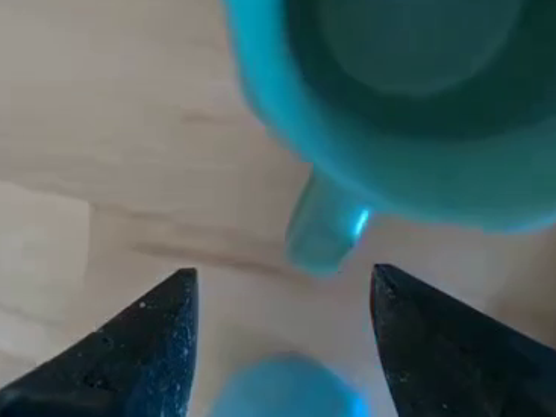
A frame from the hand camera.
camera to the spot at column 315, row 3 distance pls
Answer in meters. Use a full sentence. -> The spot at column 315, row 3 lies at roughly 0.172 m from the camera.
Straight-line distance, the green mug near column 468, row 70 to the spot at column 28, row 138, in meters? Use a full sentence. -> A straight line from the green mug near column 468, row 70 to the spot at column 28, row 138 would be 0.178 m long.
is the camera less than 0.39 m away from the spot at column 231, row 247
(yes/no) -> Yes.
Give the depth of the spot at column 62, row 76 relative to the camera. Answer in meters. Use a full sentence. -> From the viewpoint of this photo, the spot at column 62, row 76 is 0.194 m away.
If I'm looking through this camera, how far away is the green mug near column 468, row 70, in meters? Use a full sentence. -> The green mug near column 468, row 70 lies at roughly 0.174 m from the camera.
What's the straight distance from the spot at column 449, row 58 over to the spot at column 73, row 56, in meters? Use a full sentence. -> As the crow flies, the spot at column 449, row 58 to the spot at column 73, row 56 is 0.142 m.
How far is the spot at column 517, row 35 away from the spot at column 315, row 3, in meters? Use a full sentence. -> The direct distance between the spot at column 517, row 35 and the spot at column 315, row 3 works out to 0.067 m.
